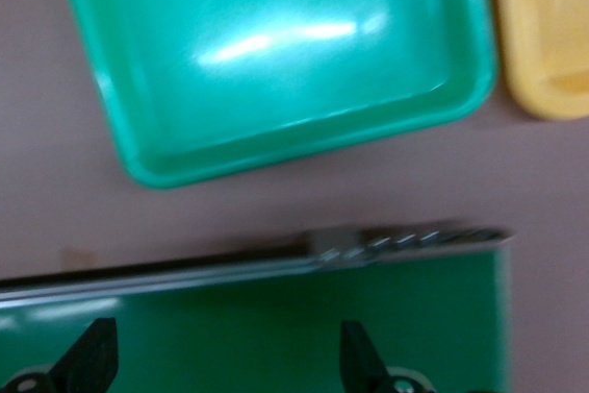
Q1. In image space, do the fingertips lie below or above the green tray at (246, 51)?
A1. below

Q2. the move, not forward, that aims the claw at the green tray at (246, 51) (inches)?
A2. 0.1 inches to the right / 5.5 inches up

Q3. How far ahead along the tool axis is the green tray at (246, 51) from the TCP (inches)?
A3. 5.3 inches

